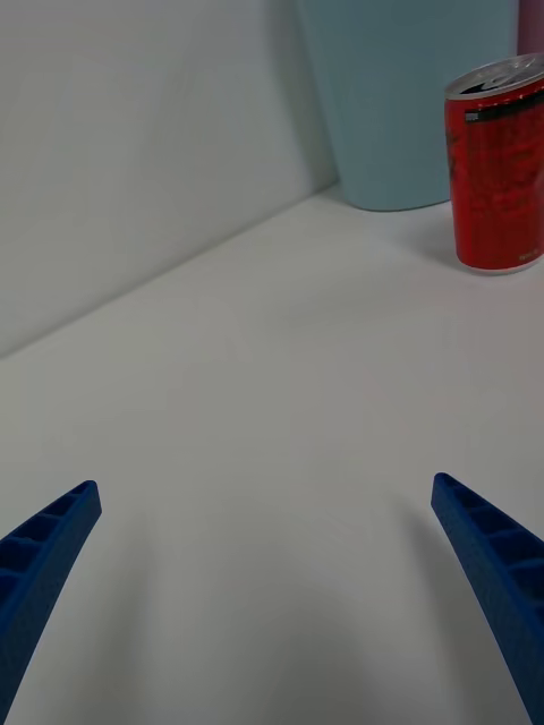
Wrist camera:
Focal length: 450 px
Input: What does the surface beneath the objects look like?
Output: It is a plain, smooth, whitish surface.
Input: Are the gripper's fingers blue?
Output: Yes, both of the gripper's fingers are blue.
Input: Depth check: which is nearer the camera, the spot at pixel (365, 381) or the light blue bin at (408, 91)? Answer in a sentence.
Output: The spot at pixel (365, 381) is closer to the camera.
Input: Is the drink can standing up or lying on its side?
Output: The can is standing upright.
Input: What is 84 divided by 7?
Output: Twelve
